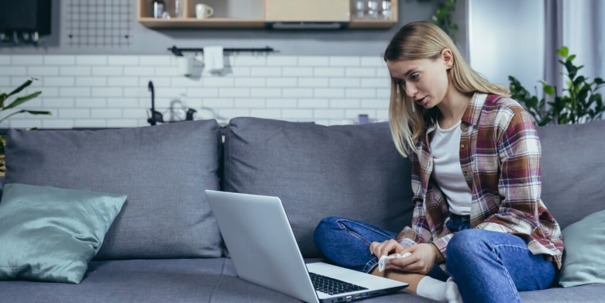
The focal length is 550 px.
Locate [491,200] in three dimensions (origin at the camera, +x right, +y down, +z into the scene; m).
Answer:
(0.52, 0.13, 1.53)

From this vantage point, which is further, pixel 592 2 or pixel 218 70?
pixel 218 70

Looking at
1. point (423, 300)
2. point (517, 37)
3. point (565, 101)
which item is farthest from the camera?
point (517, 37)

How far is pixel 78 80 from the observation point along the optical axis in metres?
4.41

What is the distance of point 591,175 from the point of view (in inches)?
69.7

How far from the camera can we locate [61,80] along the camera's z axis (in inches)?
174

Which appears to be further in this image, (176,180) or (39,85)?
(39,85)

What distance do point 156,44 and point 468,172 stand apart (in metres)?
3.45

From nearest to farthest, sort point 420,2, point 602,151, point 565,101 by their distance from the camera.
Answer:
1. point 602,151
2. point 565,101
3. point 420,2

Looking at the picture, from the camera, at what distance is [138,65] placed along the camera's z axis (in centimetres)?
444

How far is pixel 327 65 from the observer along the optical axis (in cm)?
450

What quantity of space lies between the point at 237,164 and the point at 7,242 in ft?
2.36

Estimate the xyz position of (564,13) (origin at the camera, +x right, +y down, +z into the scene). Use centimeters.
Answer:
(158, -83, 334)

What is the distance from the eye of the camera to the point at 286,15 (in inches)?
164

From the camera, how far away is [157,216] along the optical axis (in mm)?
1764

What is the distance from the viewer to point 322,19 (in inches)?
165

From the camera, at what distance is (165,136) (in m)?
1.86

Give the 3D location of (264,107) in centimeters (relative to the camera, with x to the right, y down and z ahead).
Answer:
(-30, -36, 448)

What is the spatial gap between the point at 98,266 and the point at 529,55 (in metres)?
3.24

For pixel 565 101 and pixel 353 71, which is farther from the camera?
pixel 353 71

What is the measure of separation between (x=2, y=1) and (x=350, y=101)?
2.80 metres

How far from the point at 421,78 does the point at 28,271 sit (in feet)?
3.90

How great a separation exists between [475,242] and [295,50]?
11.3 feet
